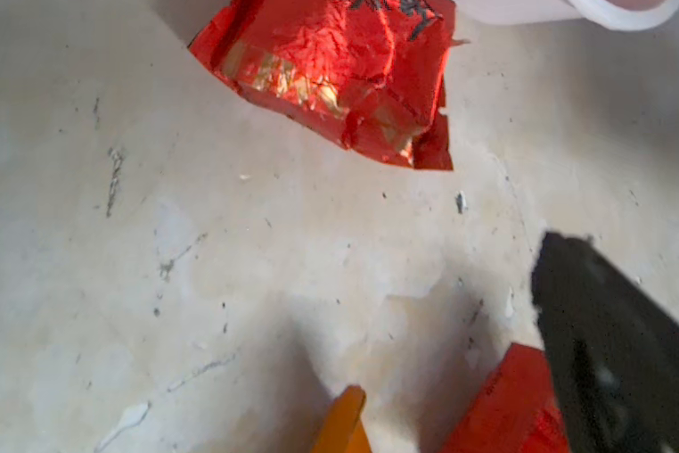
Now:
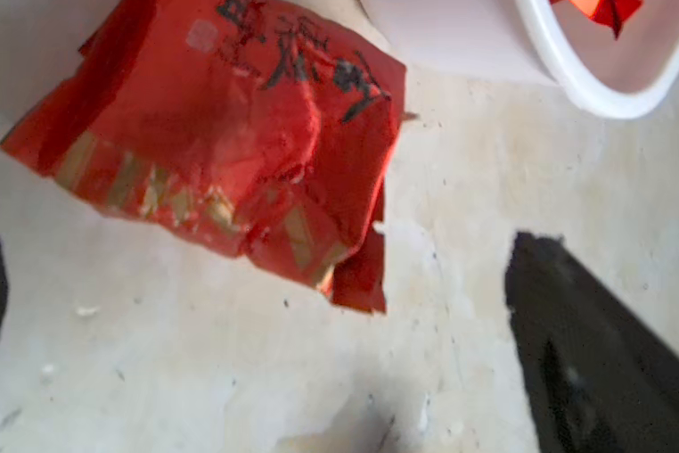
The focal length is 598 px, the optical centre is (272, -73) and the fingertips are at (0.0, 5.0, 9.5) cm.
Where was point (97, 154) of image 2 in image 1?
[246, 53]
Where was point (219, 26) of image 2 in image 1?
out of view
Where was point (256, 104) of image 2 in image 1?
[346, 19]
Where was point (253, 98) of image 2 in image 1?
[344, 15]
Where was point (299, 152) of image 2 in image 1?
[381, 63]
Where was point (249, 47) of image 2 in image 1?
out of view
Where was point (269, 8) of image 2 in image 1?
out of view
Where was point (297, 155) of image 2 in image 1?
[379, 65]
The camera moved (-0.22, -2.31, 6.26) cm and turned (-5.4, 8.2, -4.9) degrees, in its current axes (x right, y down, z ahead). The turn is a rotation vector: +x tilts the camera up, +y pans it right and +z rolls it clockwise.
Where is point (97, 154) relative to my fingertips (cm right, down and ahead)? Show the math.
Same point in image 1: (246, 53)
Lens distortion: small
With the camera's turn undone = (246, 53) rotated by (5.4, -8.2, 4.9) degrees = (152, -10)
Disparity in y = -10 - 154 = -164 px
Pixels from centre = -10 - (-73) = 63 px
Depth = (focal length * move down - pixels from centre * move ahead) / disparity = (598 * (-2.31) - 63 * 6.26) / (-164) = (-1381.38 - 394.38) / (-164) = -1775.76 / (-164) = 10.8 cm
Right of the camera ~ -3.1 cm
Down from the camera ~ 3.8 cm
Offset = (right, down, depth) - fingertips = (-3.1, 3.8, 10.8) - (0.0, 5.0, 9.5) = (-3.1, -1.2, 1.3) cm
Between the fingers? no
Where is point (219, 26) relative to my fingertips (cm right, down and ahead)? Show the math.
Same point in image 1: out of view, so can't triangulate
Estimated depth ~ 11.9 cm
Right of the camera ~ -1.0 cm
Down from the camera ~ 1.8 cm
Offset = (right, down, depth) - fingertips = (-1.0, 1.8, 11.9) - (0.0, 5.0, 9.5) = (-1.0, -3.2, 2.4) cm
Between the fingers? no
